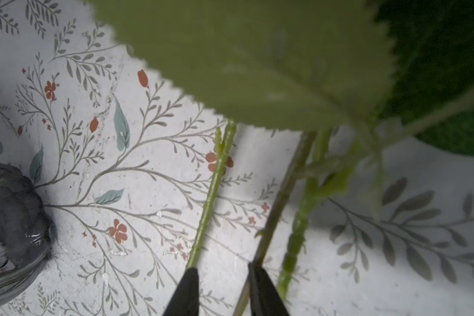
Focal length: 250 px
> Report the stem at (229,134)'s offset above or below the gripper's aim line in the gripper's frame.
Up: 3.5 centimeters.
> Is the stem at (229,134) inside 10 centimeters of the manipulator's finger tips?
Yes.
